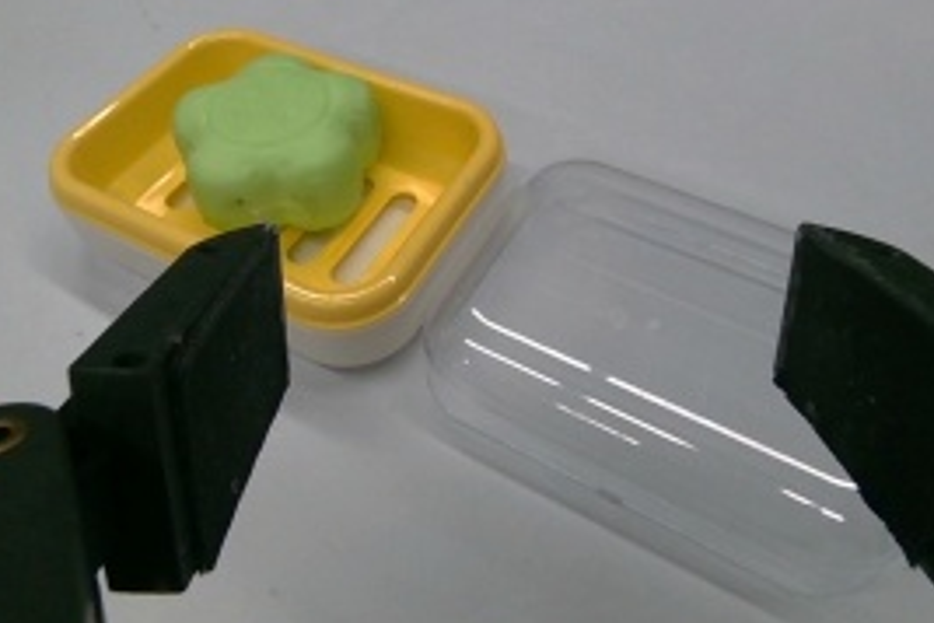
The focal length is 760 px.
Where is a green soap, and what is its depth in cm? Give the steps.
Pixel: (274, 127)
Edge pixels: (176, 143), (379, 143)
Size in pixels = 379 − 176 = 203 px
True size ≈ 6.2 cm
Depth = focal length × true size ÷ size in pixels = 760 × 6.2 ÷ 203 = 23.2 cm
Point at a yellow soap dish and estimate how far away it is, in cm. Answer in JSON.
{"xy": [369, 278], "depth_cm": 20.5}
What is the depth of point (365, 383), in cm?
22.3
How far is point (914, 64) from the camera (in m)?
0.308
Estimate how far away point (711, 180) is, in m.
0.270
